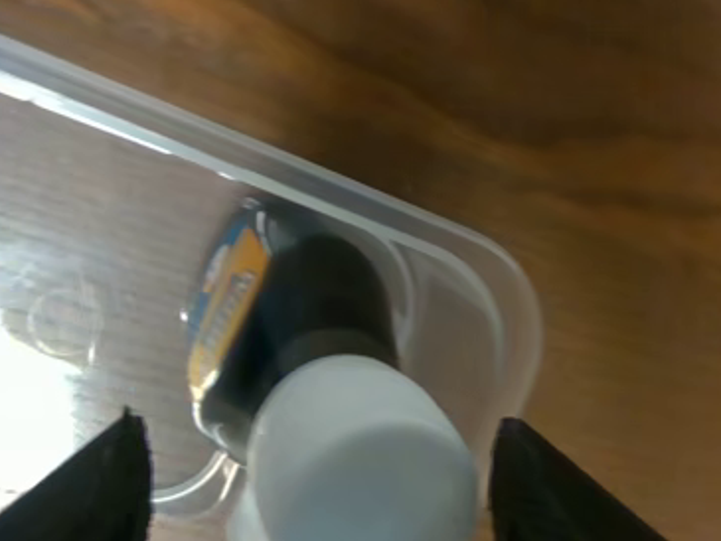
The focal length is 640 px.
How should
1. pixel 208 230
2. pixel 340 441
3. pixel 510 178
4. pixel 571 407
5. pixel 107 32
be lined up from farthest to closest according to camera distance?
pixel 571 407 → pixel 510 178 → pixel 208 230 → pixel 107 32 → pixel 340 441

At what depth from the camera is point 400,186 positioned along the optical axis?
198 mm

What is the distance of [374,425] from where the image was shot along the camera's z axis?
0.279 feet

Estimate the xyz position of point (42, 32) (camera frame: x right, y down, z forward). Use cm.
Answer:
(-8.4, -6.3, 16.1)

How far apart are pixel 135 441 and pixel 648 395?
8.20 inches

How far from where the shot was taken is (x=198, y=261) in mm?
187

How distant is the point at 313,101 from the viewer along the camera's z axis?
0.185 meters

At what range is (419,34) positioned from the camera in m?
0.188

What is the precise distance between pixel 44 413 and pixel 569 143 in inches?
7.20

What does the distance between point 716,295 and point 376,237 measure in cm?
13.2

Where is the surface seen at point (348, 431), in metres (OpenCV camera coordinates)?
(-0.002, 0.021, 0.084)

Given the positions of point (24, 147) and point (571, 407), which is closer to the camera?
point (24, 147)

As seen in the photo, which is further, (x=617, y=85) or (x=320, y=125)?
(x=617, y=85)

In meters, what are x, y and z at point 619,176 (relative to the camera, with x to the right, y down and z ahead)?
(0.086, -0.032, 0.218)

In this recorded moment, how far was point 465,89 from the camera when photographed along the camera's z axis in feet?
0.645

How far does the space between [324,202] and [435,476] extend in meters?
0.118

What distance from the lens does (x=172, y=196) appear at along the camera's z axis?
18.0cm

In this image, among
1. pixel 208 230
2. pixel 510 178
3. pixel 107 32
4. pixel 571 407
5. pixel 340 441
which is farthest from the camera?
pixel 571 407

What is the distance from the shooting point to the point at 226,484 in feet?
0.677

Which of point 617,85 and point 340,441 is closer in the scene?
point 340,441

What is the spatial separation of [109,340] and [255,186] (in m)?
0.062

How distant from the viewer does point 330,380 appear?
9.4 cm

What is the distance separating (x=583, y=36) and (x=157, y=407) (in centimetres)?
17.6
